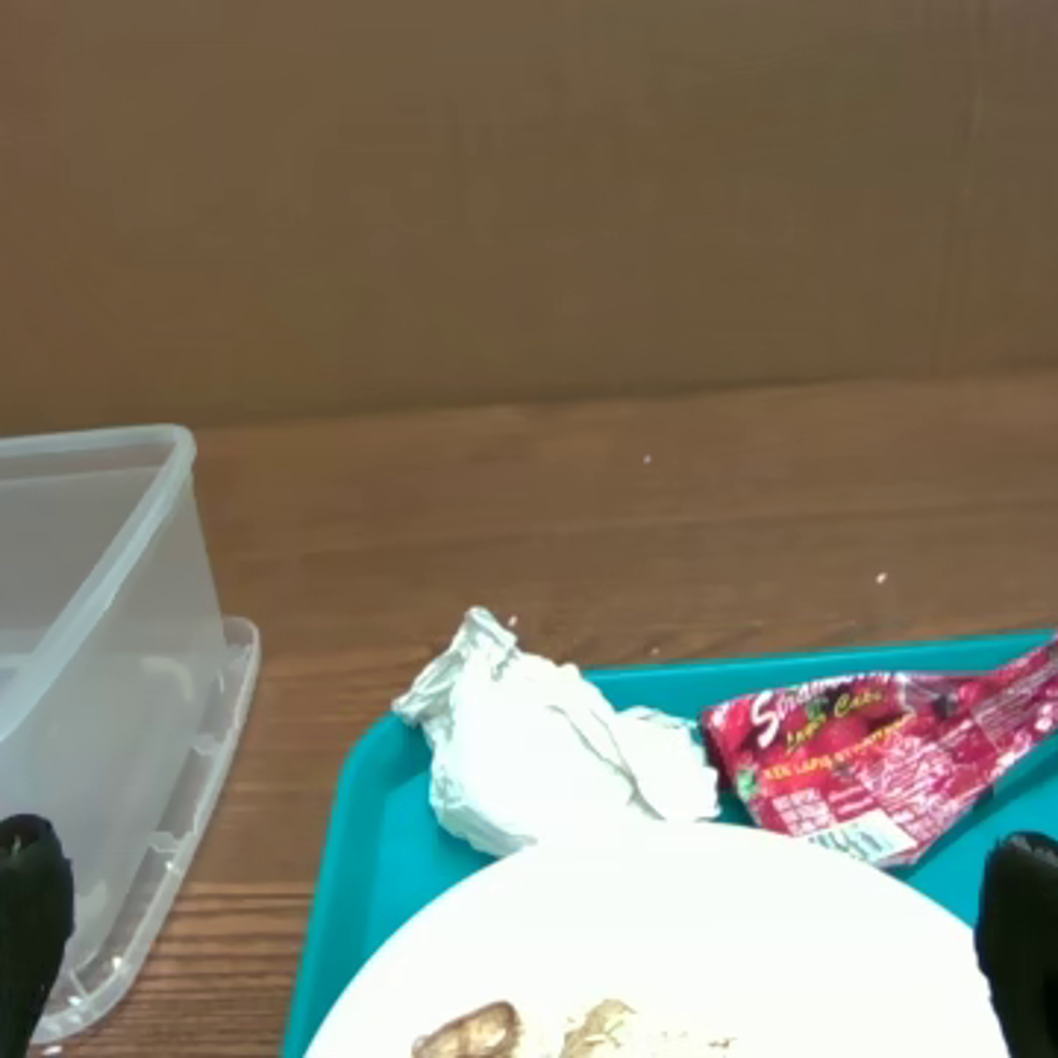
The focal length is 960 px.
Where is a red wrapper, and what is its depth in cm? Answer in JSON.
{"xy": [862, 759], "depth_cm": 30.2}
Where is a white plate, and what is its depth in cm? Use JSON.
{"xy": [733, 927], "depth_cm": 25.5}
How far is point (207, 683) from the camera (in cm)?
37.1
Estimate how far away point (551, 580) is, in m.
0.440
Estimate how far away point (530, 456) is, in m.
0.554
